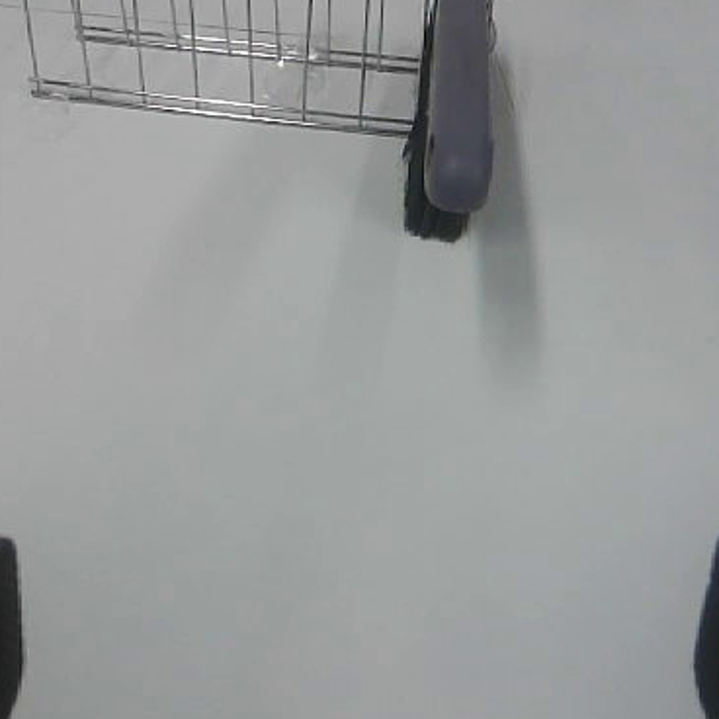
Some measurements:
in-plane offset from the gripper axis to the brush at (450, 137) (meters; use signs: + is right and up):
(0.04, 0.01)
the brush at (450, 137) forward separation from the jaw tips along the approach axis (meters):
0.30
